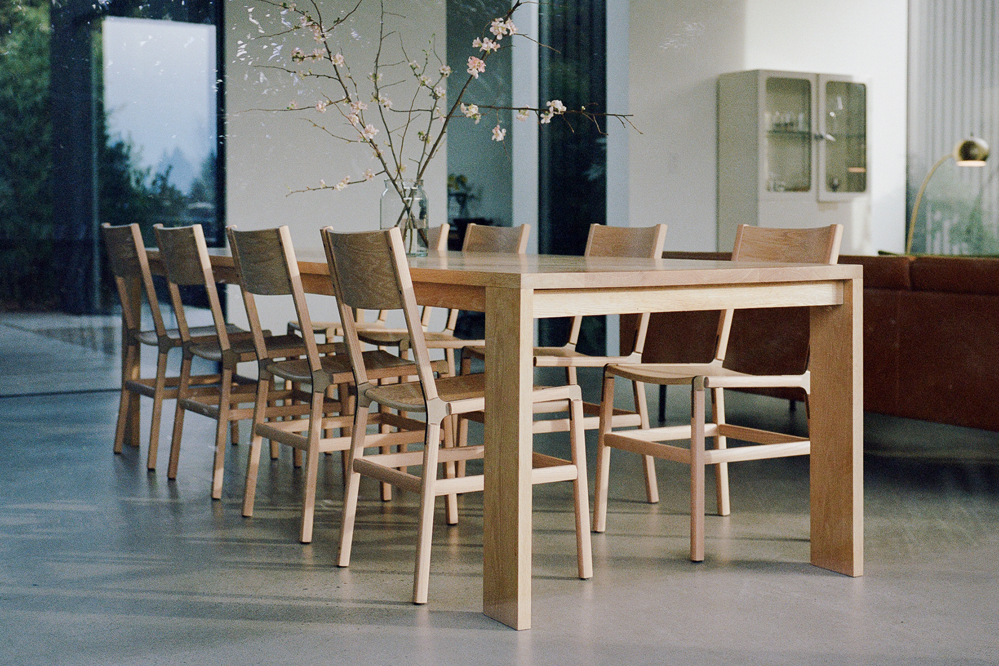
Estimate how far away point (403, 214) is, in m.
3.477
